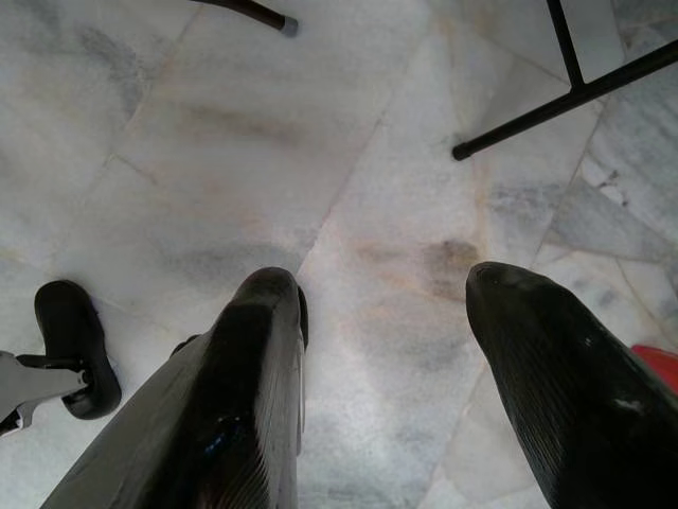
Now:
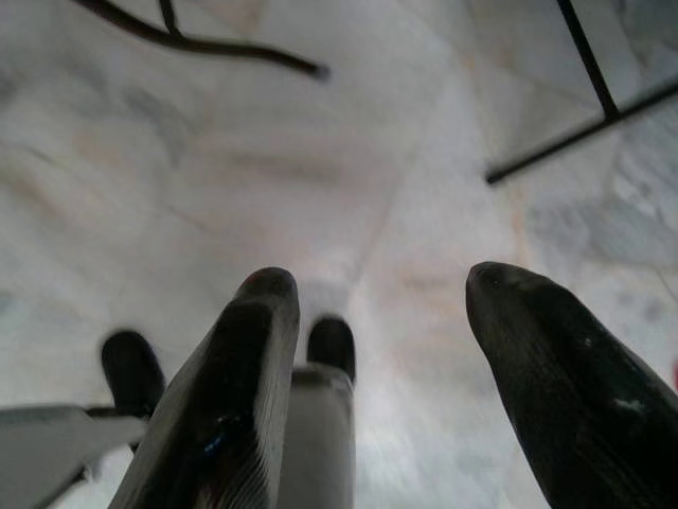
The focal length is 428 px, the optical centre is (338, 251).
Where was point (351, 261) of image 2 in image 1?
[306, 227]
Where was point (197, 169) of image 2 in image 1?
[152, 119]
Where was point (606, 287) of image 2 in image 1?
[564, 272]
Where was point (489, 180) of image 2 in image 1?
[456, 154]
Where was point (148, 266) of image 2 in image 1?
[95, 217]
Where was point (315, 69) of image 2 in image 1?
[284, 22]
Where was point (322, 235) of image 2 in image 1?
[278, 198]
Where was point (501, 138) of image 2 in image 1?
[473, 111]
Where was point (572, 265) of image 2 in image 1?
[532, 247]
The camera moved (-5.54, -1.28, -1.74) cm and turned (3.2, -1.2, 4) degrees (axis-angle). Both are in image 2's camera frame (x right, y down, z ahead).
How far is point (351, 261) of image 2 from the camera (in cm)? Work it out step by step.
Match in image 1: (306, 227)
Lens distortion: small
With the camera's turn undone = (306, 227) rotated by (-3.2, 1.2, -4) degrees = (314, 253)
Parallax in x = 314 - 351 = -37 px
Pixels from centre = 314 - 338 = -24 px
Depth = (focal length · move right - pixels from centre · move ahead) / parallax = (428 · (-5.54) - (-24) · (-1.74)) / (-37) = (-2371.12 - 41.76) / (-37) = -2412.88 / (-37) = 65.2 cm
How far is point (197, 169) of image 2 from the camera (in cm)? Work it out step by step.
Match in image 1: (152, 119)
Lens distortion: small
With the camera's turn undone = (152, 119) rotated by (-3.2, 1.2, -4) degrees = (157, 158)
Parallax in x = 157 - 197 = -40 px
Pixels from centre = 157 - 338 = -181 px
Depth = (focal length · move right - pixels from centre · move ahead) / parallax = (428 · (-5.54) - (-181) · (-1.74)) / (-40) = (-2371.12 - 314.94) / (-40) = -2686.06 / (-40) = 67.2 cm
